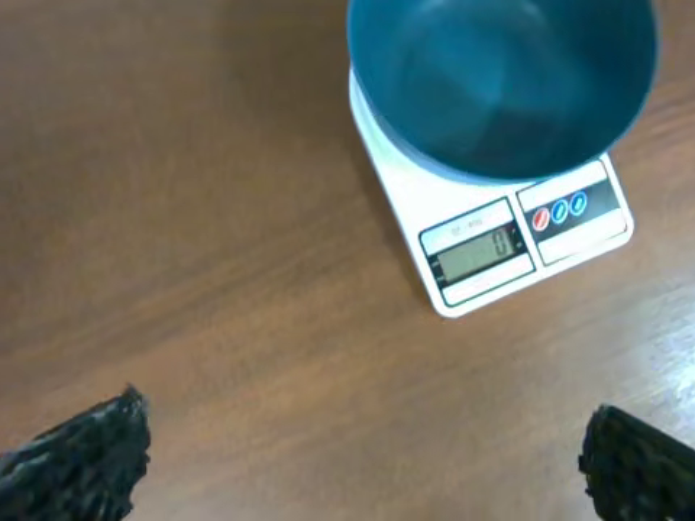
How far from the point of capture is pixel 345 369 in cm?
32.5

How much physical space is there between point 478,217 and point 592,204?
0.270ft

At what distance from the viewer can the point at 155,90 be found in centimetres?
35.2

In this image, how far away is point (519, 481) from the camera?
0.314 meters

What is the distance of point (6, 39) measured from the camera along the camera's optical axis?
0.359 m

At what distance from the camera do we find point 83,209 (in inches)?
13.46

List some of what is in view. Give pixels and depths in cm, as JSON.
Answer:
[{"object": "bowl", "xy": [503, 80], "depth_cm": 30.7}]

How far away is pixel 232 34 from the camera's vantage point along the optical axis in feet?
1.168

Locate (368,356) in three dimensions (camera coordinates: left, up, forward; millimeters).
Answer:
(-15, -67, 326)

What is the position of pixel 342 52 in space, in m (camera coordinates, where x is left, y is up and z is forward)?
(0.003, 0.156, 0.353)

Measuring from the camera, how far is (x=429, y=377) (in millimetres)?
323

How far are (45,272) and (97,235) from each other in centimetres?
4.3

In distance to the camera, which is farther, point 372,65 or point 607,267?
point 607,267

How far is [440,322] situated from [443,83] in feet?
0.531

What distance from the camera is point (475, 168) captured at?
0.294 metres

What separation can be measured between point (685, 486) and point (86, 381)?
13.74 inches

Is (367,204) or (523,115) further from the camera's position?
(367,204)
